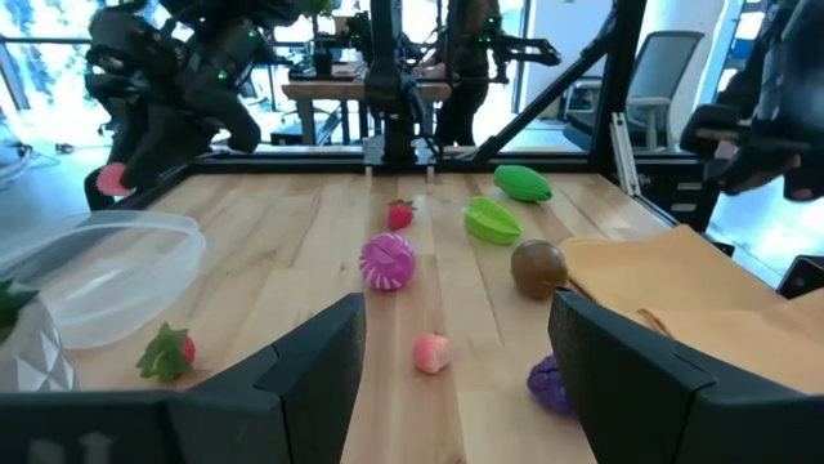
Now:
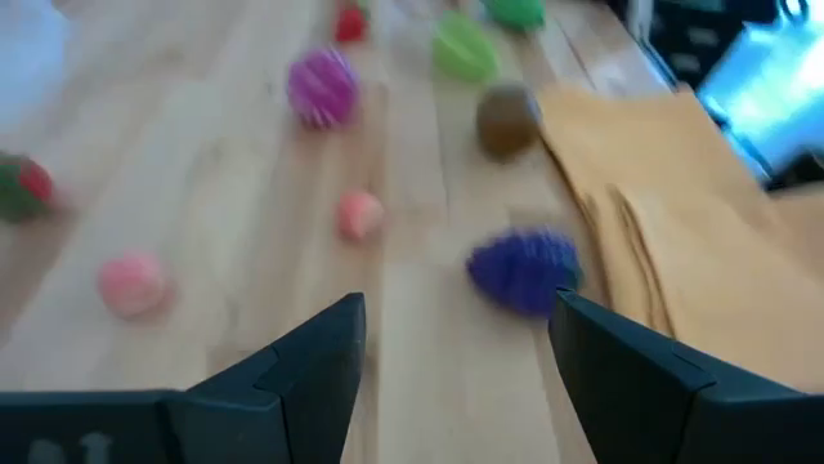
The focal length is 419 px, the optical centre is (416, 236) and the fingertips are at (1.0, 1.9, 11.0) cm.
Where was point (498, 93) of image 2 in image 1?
[526, 245]
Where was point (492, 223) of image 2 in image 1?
[544, 349]
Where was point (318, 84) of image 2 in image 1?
[384, 256]
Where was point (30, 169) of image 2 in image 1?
[186, 340]
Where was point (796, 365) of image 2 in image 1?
out of view
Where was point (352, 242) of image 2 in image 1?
[429, 377]
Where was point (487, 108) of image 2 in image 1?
[518, 258]
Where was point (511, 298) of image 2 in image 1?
[571, 409]
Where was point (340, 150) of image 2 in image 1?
[406, 306]
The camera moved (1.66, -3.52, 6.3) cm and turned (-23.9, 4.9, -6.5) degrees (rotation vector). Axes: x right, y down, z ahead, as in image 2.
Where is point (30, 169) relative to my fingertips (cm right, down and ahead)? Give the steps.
Same point in image 1: (186, 340)
Lens distortion: small
With the camera's turn undone = (186, 340) rotated by (23.9, -4.9, 6.5) degrees = (137, 133)
Parallax in x = 137 − 30 = 107 px
Pixels from centre = 137 − 416 = -279 px
Depth = (focal length × move right − pixels from centre × move ahead) ÷ parallax = (419 × 1.66 − (-279) × 6.3) ÷ 107 = (695.54 − (-1757.7)) ÷ 107 = 2453.24 ÷ 107 = 22.9 cm
Right of the camera ≈ -21.4 cm
Down from the camera ≈ -3.7 cm
From the fingertips = (right, down, depth) − fingertips = (-21.4, -3.7, 22.9) − (1.0, 1.9, 11.0) = (-22.4, -5.6, 11.9) cm
Between the fingers? no
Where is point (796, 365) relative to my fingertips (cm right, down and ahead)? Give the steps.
Same point in image 1: out of view, so can't triangulate
Estimated depth ≈ 23.1 cm
Right of the camera ≈ 21.3 cm
Down from the camera ≈ 7.2 cm
From the fingertips = (right, down, depth) − fingertips = (21.3, 7.2, 23.1) − (1.0, 1.9, 11.0) = (20.3, 5.3, 12.1) cm
Between the fingers? no
